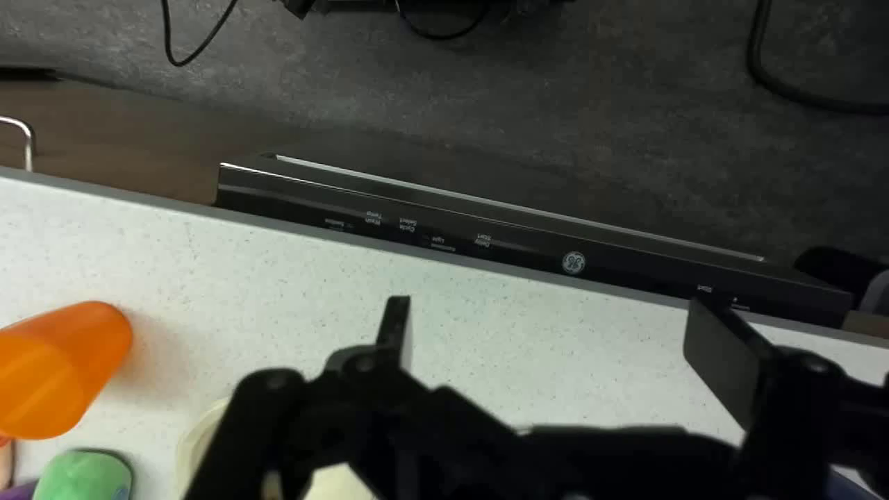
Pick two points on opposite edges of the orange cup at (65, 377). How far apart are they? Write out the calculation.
Real span ≈ 8.4 cm
Endpoints: (65, 307), (65, 431)
Span in the image = 431 - 307 = 124 px
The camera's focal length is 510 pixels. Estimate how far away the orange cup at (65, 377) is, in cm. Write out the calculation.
Depth = focal length · real span / span in the image = 510 · 8.4 / 124 = 34.5 cm
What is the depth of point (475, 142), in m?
1.23
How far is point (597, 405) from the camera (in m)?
0.43
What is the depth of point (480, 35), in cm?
116.8
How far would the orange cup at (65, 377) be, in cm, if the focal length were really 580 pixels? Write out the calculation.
Depth = focal length · real span / span in the image = 580 · 8.4 / 124 = 39.3 cm
